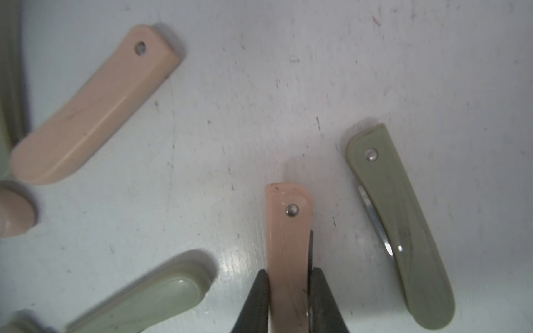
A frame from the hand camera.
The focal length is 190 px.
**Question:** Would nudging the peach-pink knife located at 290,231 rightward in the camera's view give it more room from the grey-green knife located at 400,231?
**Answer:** no

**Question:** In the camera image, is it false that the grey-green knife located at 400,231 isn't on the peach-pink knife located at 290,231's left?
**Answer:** no

